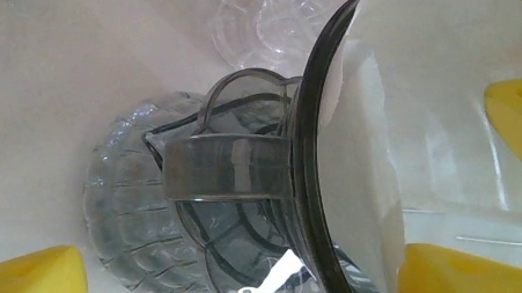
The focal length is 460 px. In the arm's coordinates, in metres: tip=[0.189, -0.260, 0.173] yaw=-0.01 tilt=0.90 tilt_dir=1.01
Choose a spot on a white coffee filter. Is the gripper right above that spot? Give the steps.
White coffee filter: at (432, 88)
Going straight down, the gripper lands at: (63, 248)
Error right in the image ≈ 0.065 m
Error up in the image ≈ 0.048 m
Image right, in the arm's axes = (cos(yaw), sin(yaw)) = (cos(-0.01), sin(-0.01)) = (1.000, -0.010)
Image up, in the arm's axes = (-sin(yaw), cos(yaw)) = (0.010, 1.000)
Move = error right × image right + error up × image up = 0.065 × (1.000, -0.010) + 0.048 × (0.010, 1.000) = (0.065, 0.047) m
Goal = tip + move = (0.189, -0.260) + (0.065, 0.047) = (0.254, -0.213) m
Distance to move = √(0.065² + 0.047²) = 0.080 m
Lined up (within 0.02 m)? 0.080 ≥ 0.02, so no
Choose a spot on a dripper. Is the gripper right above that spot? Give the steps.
Dripper: at (211, 180)
Going straight down, the gripper lands at: (63, 248)
Error right in the image ≈ -0.003 m
Error up in the image ≈ 0.018 m
Image right, in the arm's axes = (cos(yaw), sin(yaw)) = (cos(-0.01), sin(-0.01)) = (1.000, -0.010)
Image up, in the arm's axes = (-sin(yaw), cos(yaw)) = (0.010, 1.000)
Move = error right × image right + error up × image up = -0.003 × (1.000, -0.010) + 0.018 × (0.010, 1.000) = (-0.003, 0.018) m
Goal = tip + move = (0.189, -0.260) + (-0.003, 0.018) = (0.186, -0.242) m
Distance to move = √((-0.003)² + 0.018²) = 0.018 m
Lined up (within 0.02 m)? 0.018 < 0.02, so yes
